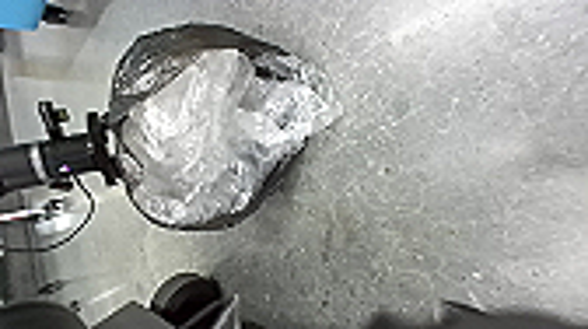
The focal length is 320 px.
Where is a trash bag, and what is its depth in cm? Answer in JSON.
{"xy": [222, 103], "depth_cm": 35.2}
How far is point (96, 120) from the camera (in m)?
0.460
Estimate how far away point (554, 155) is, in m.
0.284
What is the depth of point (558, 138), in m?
0.281
